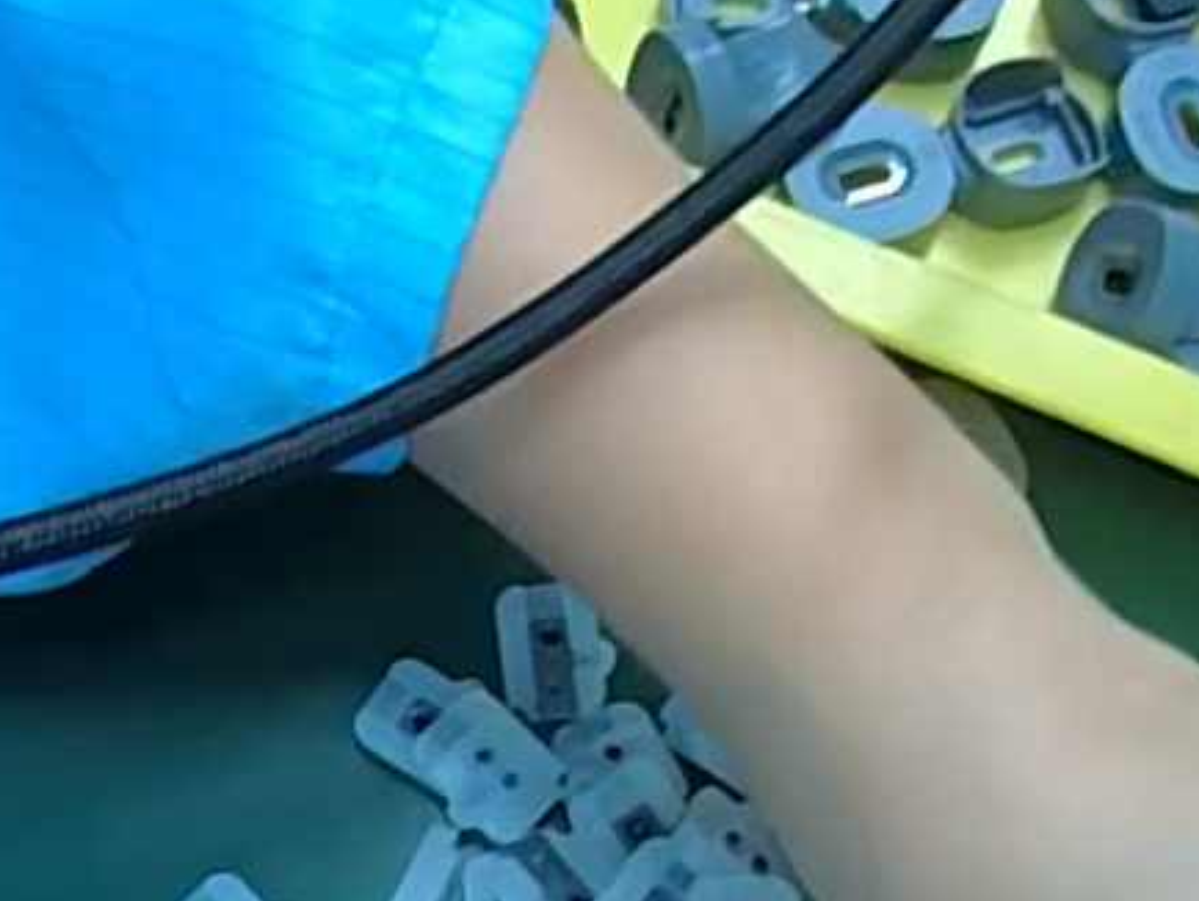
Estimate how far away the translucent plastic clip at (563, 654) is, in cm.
25.5
